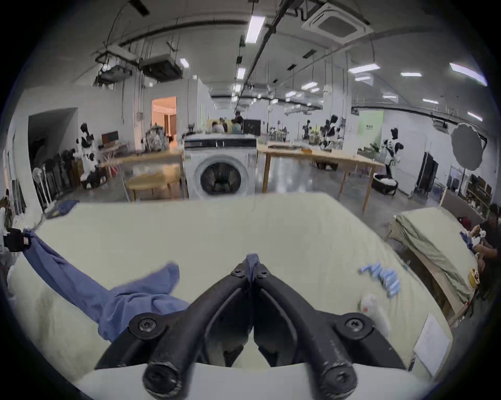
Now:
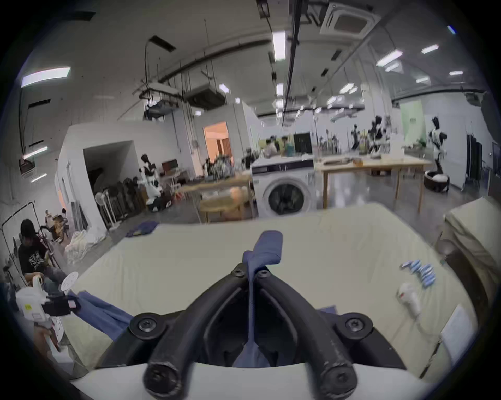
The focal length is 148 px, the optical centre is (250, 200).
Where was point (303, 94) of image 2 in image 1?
[263, 83]
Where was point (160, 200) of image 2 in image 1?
[94, 176]
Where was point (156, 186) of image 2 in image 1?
[91, 159]
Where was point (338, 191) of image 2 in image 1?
[280, 178]
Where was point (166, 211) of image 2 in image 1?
[100, 188]
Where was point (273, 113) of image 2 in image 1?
[228, 96]
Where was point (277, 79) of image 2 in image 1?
[241, 63]
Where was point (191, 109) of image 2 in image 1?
[144, 78]
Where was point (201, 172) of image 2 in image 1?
[140, 147]
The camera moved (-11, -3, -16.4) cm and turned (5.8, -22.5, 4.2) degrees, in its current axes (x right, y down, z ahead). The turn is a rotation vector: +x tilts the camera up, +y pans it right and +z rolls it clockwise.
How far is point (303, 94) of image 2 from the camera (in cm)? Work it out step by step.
Match in image 1: (263, 83)
Lens distortion: too large to triangulate
Depth ≈ 672.4 cm
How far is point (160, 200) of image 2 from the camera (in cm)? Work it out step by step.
Match in image 1: (94, 176)
Lens distortion: too large to triangulate
Depth ≈ 333.0 cm
